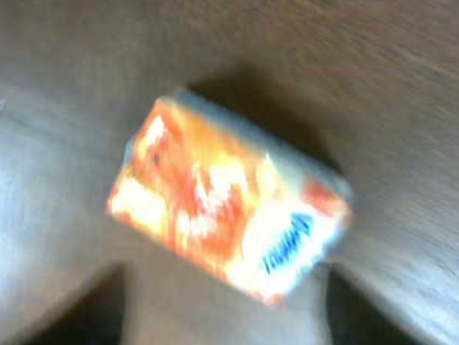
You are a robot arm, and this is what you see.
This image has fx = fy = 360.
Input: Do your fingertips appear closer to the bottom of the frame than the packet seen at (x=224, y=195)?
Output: Yes.
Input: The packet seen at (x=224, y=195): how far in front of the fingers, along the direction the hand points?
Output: Something like 29 mm.
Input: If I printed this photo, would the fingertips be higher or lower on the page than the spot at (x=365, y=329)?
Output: In the photo, the fingertips appear higher than the spot at (x=365, y=329).
